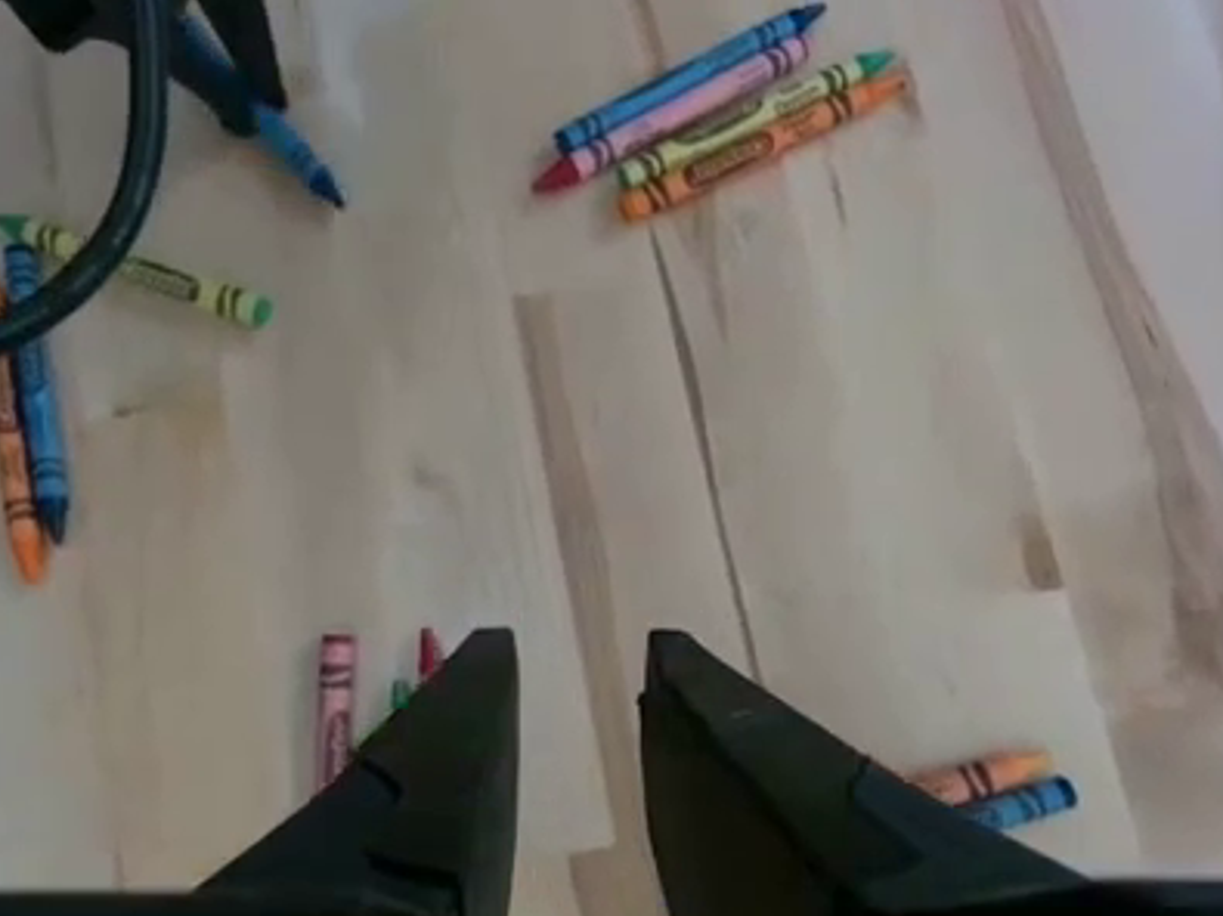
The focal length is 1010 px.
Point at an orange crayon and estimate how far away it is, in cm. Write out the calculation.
Pixel: (766, 146)
Edge pixels: (621, 213), (907, 78)
Size in the image = sqrt((907 - 621)^2 + (213 - 78)^2) = 316 px
Real size: about 9.7 cm
Depth = focal length * real size / size in the image = 1010 * 9.7 / 316 = 31.0 cm
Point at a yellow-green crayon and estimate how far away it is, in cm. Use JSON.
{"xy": [215, 295], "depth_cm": 29.0}
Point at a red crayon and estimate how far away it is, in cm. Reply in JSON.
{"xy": [339, 645], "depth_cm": 27.0}
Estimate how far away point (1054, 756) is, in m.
0.260
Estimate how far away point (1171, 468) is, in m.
0.273
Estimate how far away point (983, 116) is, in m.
0.297
